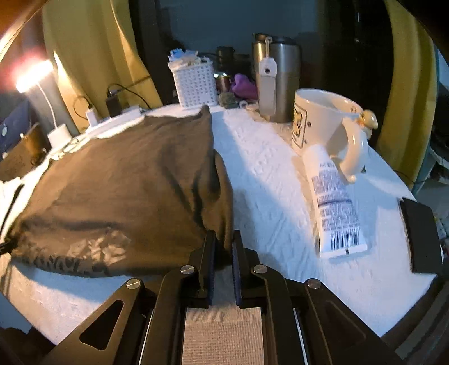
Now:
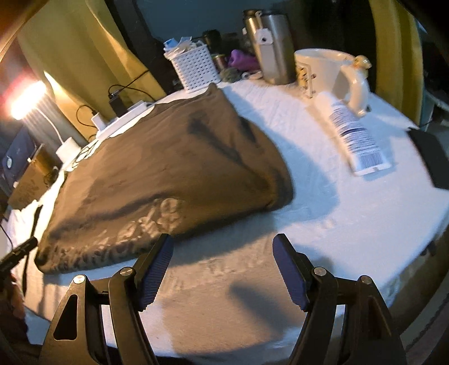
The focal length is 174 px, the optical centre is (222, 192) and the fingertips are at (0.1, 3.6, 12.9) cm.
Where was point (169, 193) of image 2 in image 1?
[121, 225]
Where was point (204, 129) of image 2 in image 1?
[174, 163]
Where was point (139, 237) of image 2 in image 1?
[84, 258]
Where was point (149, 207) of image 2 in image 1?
[101, 233]
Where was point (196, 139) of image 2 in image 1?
[161, 173]
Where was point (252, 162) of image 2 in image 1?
[205, 216]
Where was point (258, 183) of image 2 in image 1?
[204, 241]
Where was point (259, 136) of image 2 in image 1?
[223, 187]
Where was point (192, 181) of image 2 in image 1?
[143, 221]
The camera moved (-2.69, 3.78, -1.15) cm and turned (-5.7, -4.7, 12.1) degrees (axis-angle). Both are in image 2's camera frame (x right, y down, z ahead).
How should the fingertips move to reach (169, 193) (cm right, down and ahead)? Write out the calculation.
Match in image 1: (121, 225)
Lens distortion: too large to triangulate
Depth by eye ≈ 17.1 cm
Right of the camera ≈ -5.4 cm
Down from the camera ≈ 0.0 cm
Offset = (right, down, depth) - fingertips = (-5.4, 0.0, 17.1) - (0.1, 3.6, 12.9) = (-5.5, -3.6, 4.2) cm
If I closed now, would that point be between the fingertips? no
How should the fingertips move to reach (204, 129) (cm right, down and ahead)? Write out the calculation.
Match in image 1: (174, 163)
Lens distortion: too large to triangulate
Depth by eye ≈ 22.7 cm
Right of the camera ≈ -2.5 cm
Down from the camera ≈ -8.6 cm
Offset = (right, down, depth) - fingertips = (-2.5, -8.6, 22.7) - (0.1, 3.6, 12.9) = (-2.6, -12.2, 9.8) cm
If I closed now, would that point be between the fingertips? no
